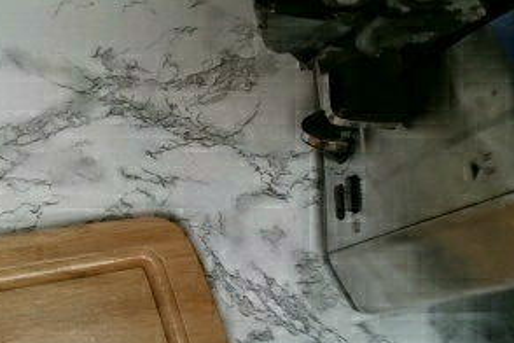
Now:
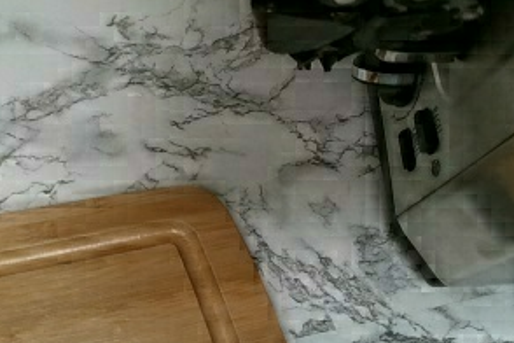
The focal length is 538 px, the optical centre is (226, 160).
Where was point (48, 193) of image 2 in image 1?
[35, 213]
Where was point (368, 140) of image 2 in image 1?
[315, 175]
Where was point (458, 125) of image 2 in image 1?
[376, 200]
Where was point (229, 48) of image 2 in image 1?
[201, 83]
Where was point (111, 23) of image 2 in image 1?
[95, 55]
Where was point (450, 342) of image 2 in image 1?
out of view
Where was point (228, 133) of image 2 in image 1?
[195, 164]
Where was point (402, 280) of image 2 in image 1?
[332, 299]
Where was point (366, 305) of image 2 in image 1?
[301, 320]
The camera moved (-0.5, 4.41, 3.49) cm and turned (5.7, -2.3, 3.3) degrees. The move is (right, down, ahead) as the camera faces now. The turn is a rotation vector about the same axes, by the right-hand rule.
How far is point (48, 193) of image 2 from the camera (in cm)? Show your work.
Same point in image 1: (35, 213)
Lens distortion: small
Without the rotation = (35, 213) rotated by (-5.7, 2.3, -3.3) degrees = (61, 277)
Parallax in y = 277 - 193 = 84 px
Pixels from centre = 277 - 160 = 117 px
Depth = (focal length × move down - pixels from centre × move ahead) / parallax = (538 × 4.41 - 117 × 3.49) / 84 = (2372.58 - 408.33) / 84 = 1964.25 / 84 = 23.4 cm
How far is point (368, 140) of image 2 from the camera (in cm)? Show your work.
Same point in image 1: (315, 175)
Lens distortion: small
Without the rotation = (315, 175) rotated by (-5.7, 2.3, -3.3) degrees = (340, 223)
Parallax in y = 223 - 140 = 83 px
Pixels from centre = 223 - 160 = 63 px
Depth = (focal length × move down - pixels from centre × move ahead) / parallax = (538 × 4.41 - 63 × 3.49) / 83 = (2372.58 - 219.87) / 83 = 2152.71 / 83 = 25.9 cm
